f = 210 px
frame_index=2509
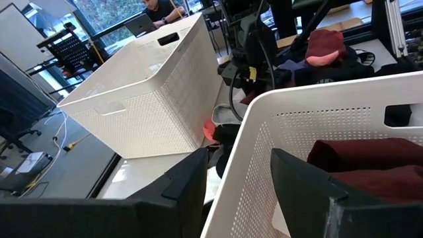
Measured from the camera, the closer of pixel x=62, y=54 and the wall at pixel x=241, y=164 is the wall at pixel x=241, y=164.
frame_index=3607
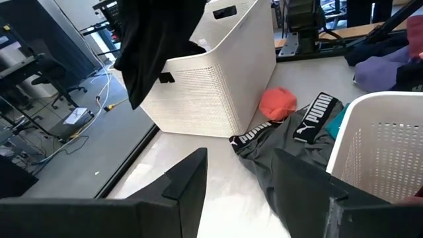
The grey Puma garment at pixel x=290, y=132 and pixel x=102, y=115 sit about 310cm from each other.
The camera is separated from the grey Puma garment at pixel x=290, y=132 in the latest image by 42cm.
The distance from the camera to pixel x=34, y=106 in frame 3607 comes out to 370cm.
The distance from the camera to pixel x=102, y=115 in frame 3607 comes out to 299cm.
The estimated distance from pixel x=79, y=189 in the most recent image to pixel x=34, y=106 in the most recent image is 271cm.
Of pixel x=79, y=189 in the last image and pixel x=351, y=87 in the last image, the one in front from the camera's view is pixel x=351, y=87 in the last image.
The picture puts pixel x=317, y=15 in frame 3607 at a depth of 55cm.
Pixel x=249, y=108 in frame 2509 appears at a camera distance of 20cm.
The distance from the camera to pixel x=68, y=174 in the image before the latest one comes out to 239cm.
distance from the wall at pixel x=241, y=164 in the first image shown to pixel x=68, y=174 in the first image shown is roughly 283cm
